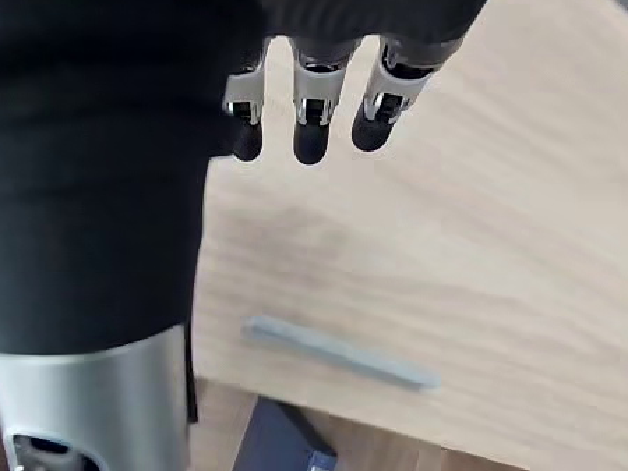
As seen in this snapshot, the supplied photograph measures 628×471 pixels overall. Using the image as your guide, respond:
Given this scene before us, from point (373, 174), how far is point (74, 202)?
0.301 m

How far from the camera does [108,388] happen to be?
0.055 meters

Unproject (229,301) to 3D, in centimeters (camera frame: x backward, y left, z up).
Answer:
(-29.2, 6.0, -4.7)

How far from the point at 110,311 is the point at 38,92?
2.9 cm

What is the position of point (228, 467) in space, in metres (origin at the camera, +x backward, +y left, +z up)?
(-0.653, 0.140, -0.383)

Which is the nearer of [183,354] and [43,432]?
[43,432]

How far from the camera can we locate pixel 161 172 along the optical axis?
0.193 feet

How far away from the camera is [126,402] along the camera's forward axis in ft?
0.187

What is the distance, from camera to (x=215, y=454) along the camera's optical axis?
64.4 cm

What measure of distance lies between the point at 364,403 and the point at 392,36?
0.956 ft

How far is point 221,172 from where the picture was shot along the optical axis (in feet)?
0.968

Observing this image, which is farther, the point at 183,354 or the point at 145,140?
the point at 183,354

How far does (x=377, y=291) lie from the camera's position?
33.6 centimetres

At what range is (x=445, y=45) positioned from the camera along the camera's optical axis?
0.100m

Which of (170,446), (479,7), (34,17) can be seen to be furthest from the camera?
(479,7)

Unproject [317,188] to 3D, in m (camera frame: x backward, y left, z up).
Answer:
(-0.321, -0.002, 0.035)

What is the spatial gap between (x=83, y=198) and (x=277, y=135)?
0.876 ft

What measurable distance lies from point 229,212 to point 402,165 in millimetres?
144

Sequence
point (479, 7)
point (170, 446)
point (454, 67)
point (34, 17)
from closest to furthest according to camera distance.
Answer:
1. point (34, 17)
2. point (170, 446)
3. point (479, 7)
4. point (454, 67)

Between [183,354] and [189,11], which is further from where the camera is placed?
[183,354]

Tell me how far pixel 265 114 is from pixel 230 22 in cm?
25.3

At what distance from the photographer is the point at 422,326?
13.81 inches

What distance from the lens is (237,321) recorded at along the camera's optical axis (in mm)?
293
